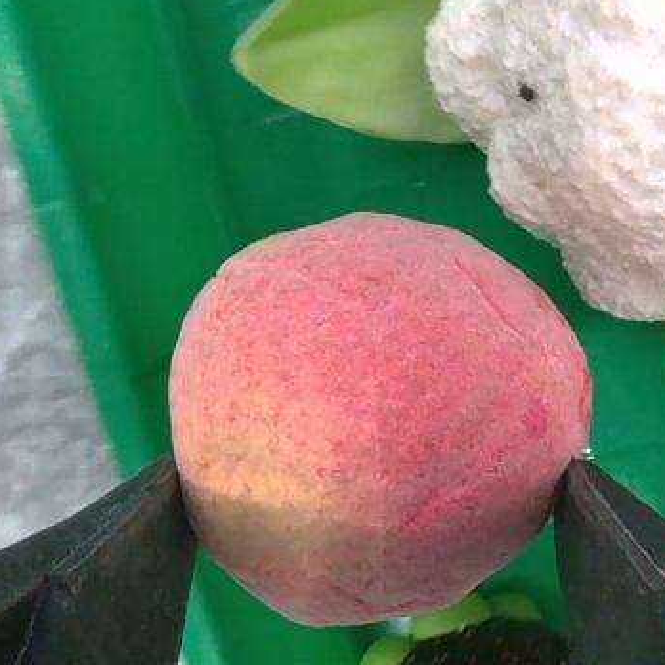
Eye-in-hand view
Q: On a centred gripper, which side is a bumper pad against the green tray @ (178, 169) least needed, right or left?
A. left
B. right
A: B. right
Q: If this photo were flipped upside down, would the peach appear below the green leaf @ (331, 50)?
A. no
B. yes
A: A. no
